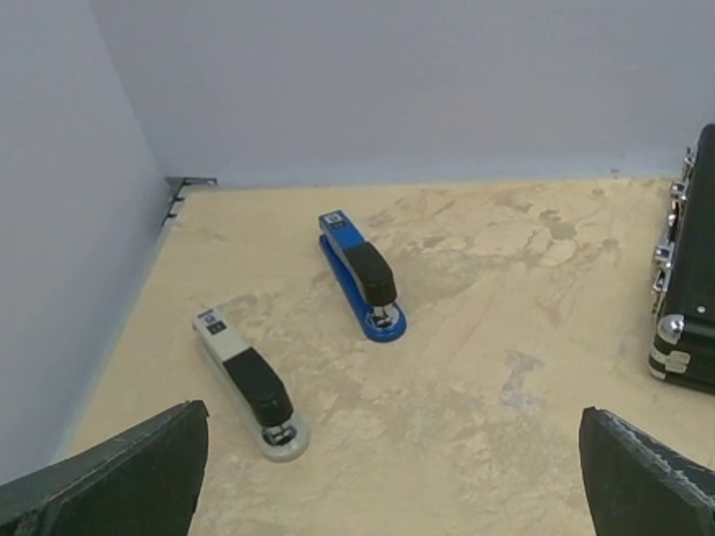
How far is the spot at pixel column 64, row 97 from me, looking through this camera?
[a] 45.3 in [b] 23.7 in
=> b
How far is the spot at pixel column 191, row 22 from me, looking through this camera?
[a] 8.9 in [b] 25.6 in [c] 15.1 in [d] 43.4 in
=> b
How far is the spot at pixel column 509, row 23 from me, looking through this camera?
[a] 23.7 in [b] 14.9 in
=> a
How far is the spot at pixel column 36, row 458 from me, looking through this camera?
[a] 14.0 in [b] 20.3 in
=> b
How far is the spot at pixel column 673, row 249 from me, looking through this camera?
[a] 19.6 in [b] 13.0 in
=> a
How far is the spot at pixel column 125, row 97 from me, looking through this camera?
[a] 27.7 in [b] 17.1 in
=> a
